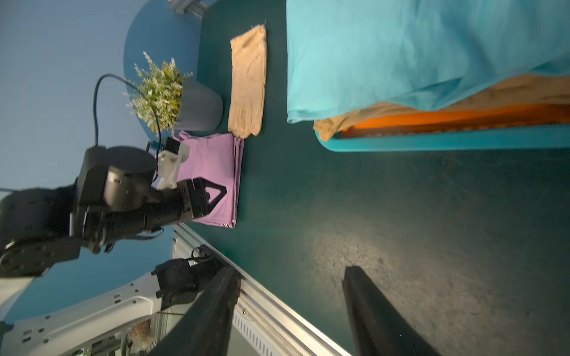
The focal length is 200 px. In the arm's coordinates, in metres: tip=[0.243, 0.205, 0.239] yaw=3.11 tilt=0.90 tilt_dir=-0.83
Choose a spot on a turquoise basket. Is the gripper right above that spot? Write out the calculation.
Turquoise basket: at (446, 141)
Where the gripper would land: (401, 234)
Gap right in the picture ≈ 0.057 m
Gap up in the picture ≈ 0.087 m
Picture right, in the arm's axes = (cos(yaw), sin(yaw)) = (cos(3.11), sin(3.11)) = (-1.000, 0.032)
Picture up, in the arm's axes = (-sin(yaw), cos(yaw)) = (-0.032, -1.000)
Move = gap right × picture right + gap up × picture up = 0.057 × (-1.000, 0.032) + 0.087 × (-0.032, -1.000) = (-0.060, -0.085) m
New position = tip + move = (0.243, 0.205) + (-0.060, -0.085) = (0.183, 0.120) m
Distance to move = √((-0.060)² + (-0.085)²) = 0.104 m
Lined up (within 0.02 m)? 0.104 ≥ 0.02, so no
